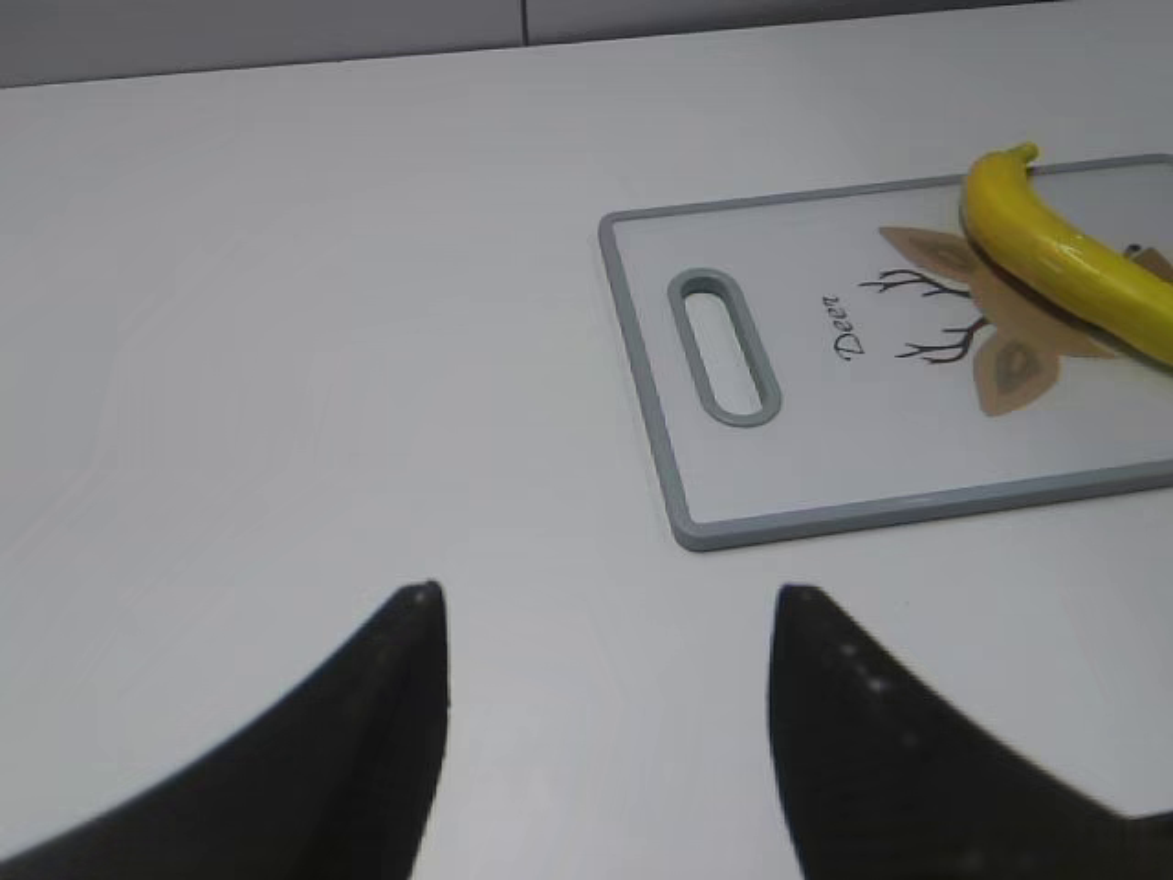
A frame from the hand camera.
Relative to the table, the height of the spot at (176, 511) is 0.0 centimeters.
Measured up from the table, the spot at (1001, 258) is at 2.1 centimeters.
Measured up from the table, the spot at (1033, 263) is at 3.0 centimeters.
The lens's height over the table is 34.0 centimeters.
